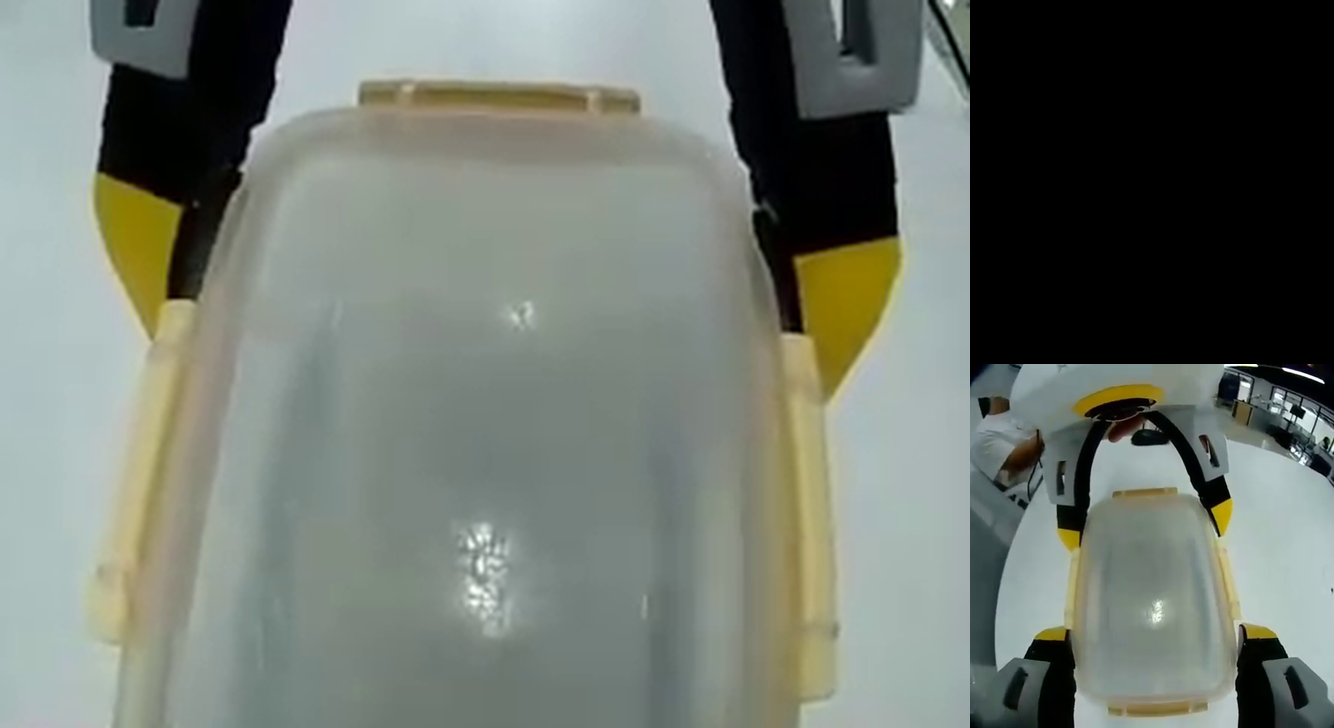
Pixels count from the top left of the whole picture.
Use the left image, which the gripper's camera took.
Prompt: What is the Euclidean distance between the point at <71, 668> and the point at <237, 551> in cm? Roughly is fine.
Response: 8 centimetres

Prompt: the depth at the point at <793, 43> in cm? Roughly is fine.
Response: 8 centimetres

Prompt: Which is closer to where the photo was taken from, the point at <439, 188> or the point at <424, 56>?
Response: The point at <439, 188>

Prompt: Who's farther from the camera here, the point at <404, 197> or the point at <237, 551>?
Response: The point at <404, 197>

Prompt: Not the pixel distance, the real one: how far is the point at <404, 197> from the point at <793, 43> in cm? Roughly is fine.
Response: 12 centimetres

Prompt: What's the range from the camera to the point at <50, 639> in cm? Roughly is fine.
Response: 15 centimetres

Prompt: How far does the camera sit from the point at <71, 668> in cm? Roughly is fine.
Response: 14 centimetres

